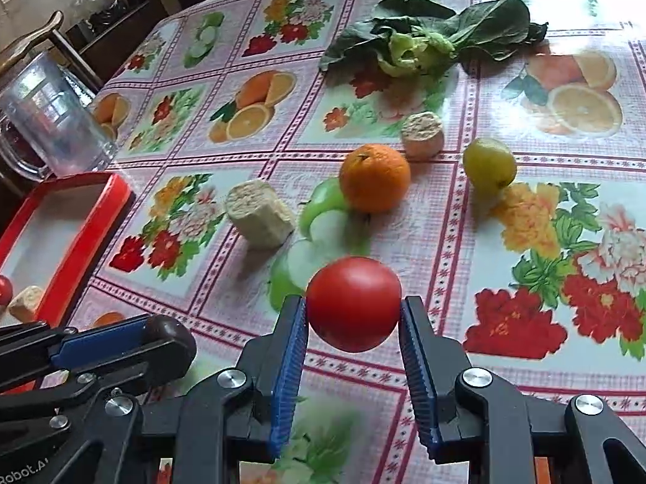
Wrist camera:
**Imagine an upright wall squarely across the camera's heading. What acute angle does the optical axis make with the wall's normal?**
48 deg

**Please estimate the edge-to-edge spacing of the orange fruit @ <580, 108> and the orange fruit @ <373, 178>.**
99 mm

